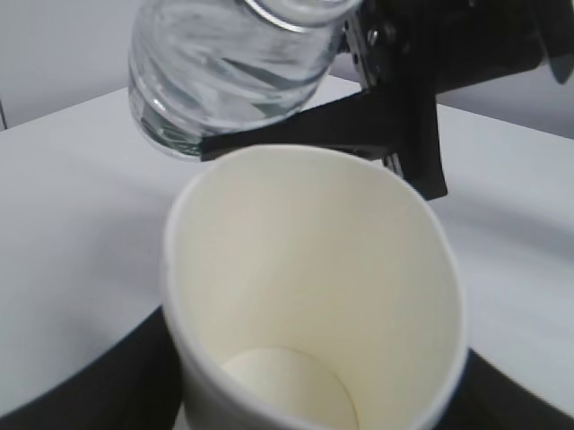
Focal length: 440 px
### how much further back is pixel <65, 154> compared to pixel <559, 373>
Tell me briefly.
Pixel <65, 154> is 12.5 cm farther back.

### The cup located at <314, 296> is less than 20 cm from camera, true? True or false?
true

### What is the true 3D distance from pixel <545, 115> to pixel <559, 373>? Tell me briefly.
Close to 44.5 cm.

### At what distance from the camera does pixel <36, 103> appear? Tell me briefly.
About 42.5 cm from the camera.

### For my depth test, please say which of pixel <508, 130> and pixel <454, 208> is the farther object. Tell me briefly.
It would be pixel <508, 130>.

### What is the distance between the camera and pixel <545, 115>? Tell me briefly.
About 59.1 cm from the camera.

